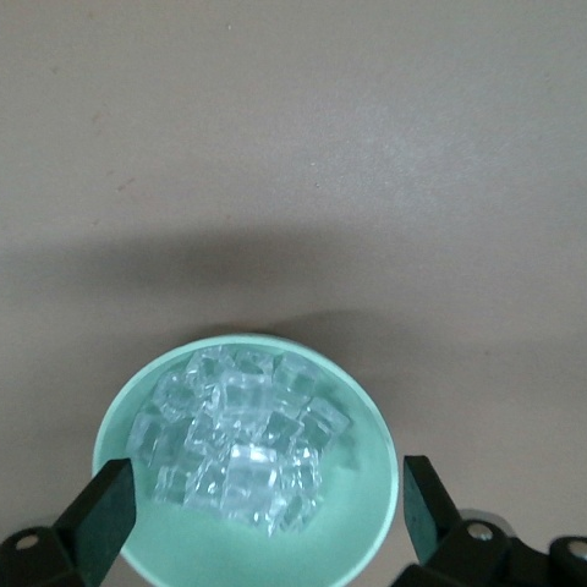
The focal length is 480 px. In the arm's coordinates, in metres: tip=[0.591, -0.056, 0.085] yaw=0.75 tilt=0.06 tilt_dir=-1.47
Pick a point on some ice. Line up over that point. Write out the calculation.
Ice: pixel (239, 451)
Going straight down, the gripper lands at: (280, 400)
Offset right in the image ≈ -0.021 m
Offset up in the image ≈ -0.027 m
Image right, in the arm's axes = (cos(yaw), sin(yaw)) = (cos(0.75), sin(0.75)) = (0.732, 0.682)
Image up, in the arm's axes = (-sin(yaw), cos(yaw)) = (-0.682, 0.732)
Move = offset right × image right + offset up × image up = -0.021 × (0.732, 0.682) + (-0.027) × (-0.682, 0.732) = (0.003, -0.034) m
New position = tip + move = (0.591, -0.056) + (0.003, -0.034) = (0.594, -0.090) m
Distance to move = √(0.003² + (-0.034)²) = 0.034 m
Lined up to begin with (within 0.02 m)? 0.034 ≥ 0.02, so no
